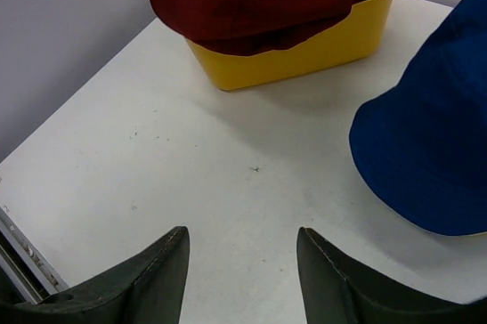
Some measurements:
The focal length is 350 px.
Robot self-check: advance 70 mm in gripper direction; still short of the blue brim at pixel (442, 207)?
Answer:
Yes
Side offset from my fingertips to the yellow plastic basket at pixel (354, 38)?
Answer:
160 mm right or so.
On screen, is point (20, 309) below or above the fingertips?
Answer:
In the photo, point (20, 309) is below the fingertips.
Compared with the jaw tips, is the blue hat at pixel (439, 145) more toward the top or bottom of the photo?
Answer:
The blue hat at pixel (439, 145) is nearer the top of the photo than the jaw tips.
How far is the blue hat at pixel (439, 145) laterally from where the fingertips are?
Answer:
My estimate is 160 mm right.
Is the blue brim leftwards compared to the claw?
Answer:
No
